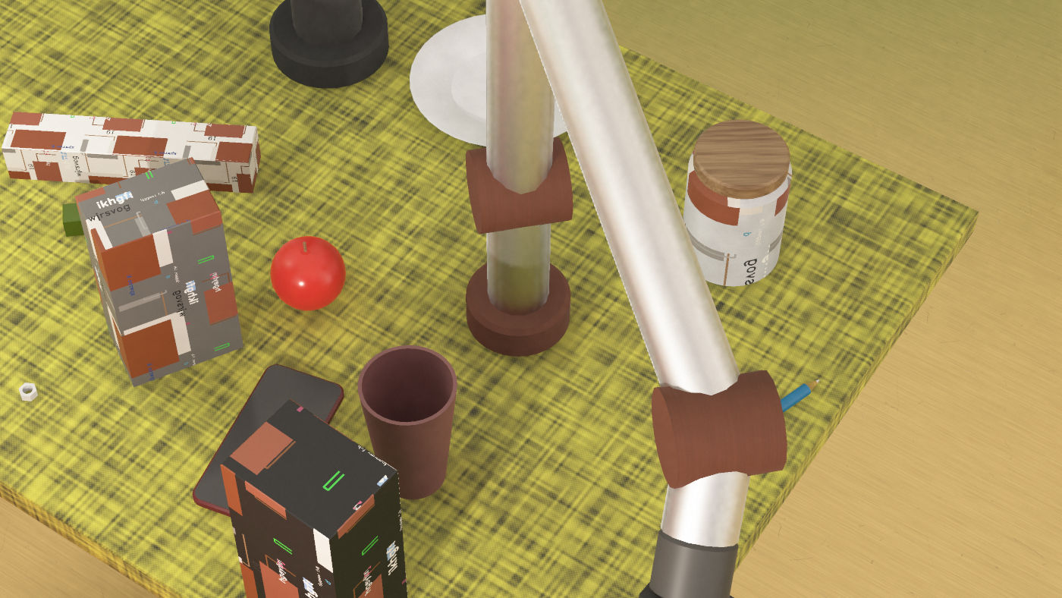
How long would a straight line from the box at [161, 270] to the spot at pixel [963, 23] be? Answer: 5.1 feet
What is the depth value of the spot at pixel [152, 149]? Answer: 5.7 feet
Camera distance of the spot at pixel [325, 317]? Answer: 5.5 feet
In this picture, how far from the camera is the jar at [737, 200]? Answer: 5.3 feet
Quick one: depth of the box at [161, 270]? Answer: 5.0 feet
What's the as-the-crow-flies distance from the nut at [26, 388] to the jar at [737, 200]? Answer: 1.9 feet
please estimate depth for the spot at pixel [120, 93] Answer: 6.0 feet
